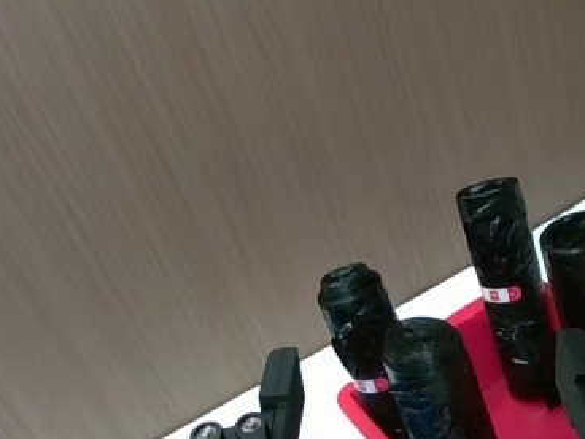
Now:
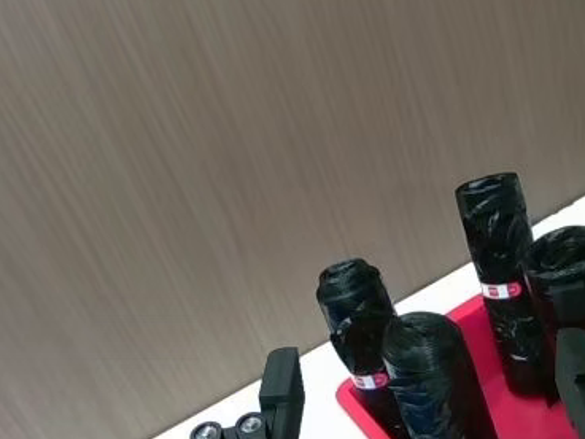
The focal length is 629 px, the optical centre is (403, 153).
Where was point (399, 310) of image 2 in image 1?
[400, 315]
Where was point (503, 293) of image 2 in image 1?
[503, 297]
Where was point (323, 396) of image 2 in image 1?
[324, 400]
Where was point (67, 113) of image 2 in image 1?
[69, 118]
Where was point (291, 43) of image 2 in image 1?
[292, 48]
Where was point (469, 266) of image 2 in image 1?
[470, 270]
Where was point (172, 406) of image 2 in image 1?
[174, 409]
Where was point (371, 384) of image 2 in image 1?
[372, 388]
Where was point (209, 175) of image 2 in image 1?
[210, 179]
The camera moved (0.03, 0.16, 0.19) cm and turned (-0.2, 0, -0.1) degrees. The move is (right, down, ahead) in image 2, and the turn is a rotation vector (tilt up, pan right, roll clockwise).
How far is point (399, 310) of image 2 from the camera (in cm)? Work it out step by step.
In image 1: (400, 315)
Lens distortion: small
Corrected for the turn = (400, 315) rotated by (0.2, 0, 0.1) degrees = (400, 313)
Shift in y = 313 - 310 = 3 px, too small to triangulate
Depth ~ 62.9 cm
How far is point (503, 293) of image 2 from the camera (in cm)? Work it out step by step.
In image 1: (503, 297)
Lens distortion: small
Corrected for the turn = (503, 297) rotated by (0.2, 0, 0.1) degrees = (503, 295)
Shift in y = 295 - 293 = 2 px, too small to triangulate
Depth ~ 43.9 cm
